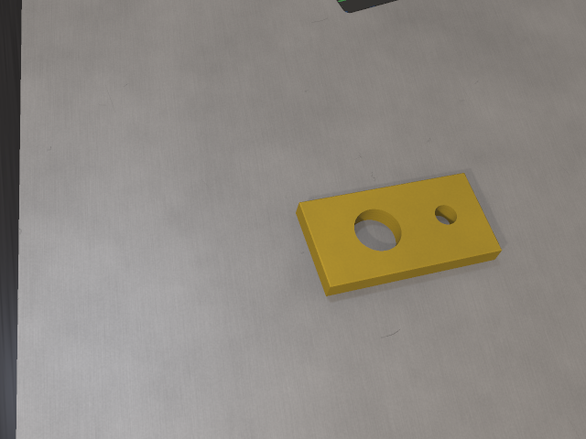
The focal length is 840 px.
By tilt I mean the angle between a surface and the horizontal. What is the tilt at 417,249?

0 degrees

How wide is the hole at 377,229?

2.1 centimeters

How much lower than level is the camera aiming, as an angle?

57 degrees

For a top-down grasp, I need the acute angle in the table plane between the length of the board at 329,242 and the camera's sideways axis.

18 degrees

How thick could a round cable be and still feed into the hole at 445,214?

1.0 centimeters

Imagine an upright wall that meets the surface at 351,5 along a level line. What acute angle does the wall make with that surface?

89 degrees

